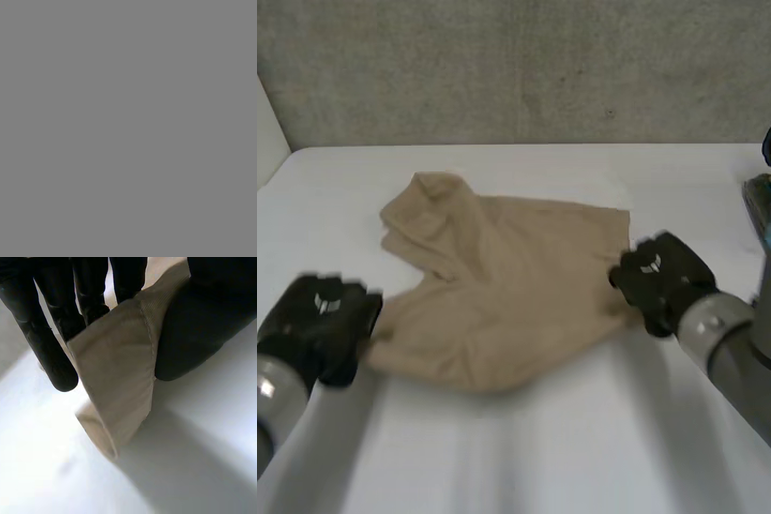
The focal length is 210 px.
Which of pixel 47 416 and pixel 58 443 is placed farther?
pixel 47 416

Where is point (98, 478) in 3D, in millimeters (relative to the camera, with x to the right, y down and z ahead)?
(-34, 107, 238)

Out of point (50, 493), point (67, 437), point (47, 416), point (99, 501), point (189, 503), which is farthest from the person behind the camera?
point (47, 416)

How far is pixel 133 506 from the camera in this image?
0.20 metres

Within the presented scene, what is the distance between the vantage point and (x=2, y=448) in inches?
15.82

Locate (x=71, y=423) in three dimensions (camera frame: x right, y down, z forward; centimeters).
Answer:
(-9.1, 6.1, 33.2)

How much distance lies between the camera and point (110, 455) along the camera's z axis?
24.5 cm

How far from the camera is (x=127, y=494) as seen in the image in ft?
0.68

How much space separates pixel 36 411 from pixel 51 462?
15.2cm

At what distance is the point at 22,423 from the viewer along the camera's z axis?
41.9 centimetres

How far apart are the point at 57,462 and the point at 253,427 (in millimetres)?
247

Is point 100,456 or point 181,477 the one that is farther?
point 100,456

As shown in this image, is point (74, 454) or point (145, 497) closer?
point (145, 497)

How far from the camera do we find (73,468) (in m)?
0.27

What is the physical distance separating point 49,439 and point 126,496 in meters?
0.18

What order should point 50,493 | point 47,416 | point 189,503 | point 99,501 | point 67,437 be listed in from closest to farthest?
point 189,503 < point 99,501 < point 50,493 < point 67,437 < point 47,416

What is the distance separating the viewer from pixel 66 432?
0.33 m

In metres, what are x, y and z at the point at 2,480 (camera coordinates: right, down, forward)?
(-0.208, 0.157, 0.337)

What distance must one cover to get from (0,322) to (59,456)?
0.55 m

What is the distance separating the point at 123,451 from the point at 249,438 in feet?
0.42

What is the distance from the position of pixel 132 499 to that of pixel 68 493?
0.09m

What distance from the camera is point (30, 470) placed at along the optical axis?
0.31m

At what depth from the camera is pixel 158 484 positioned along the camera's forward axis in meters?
0.20
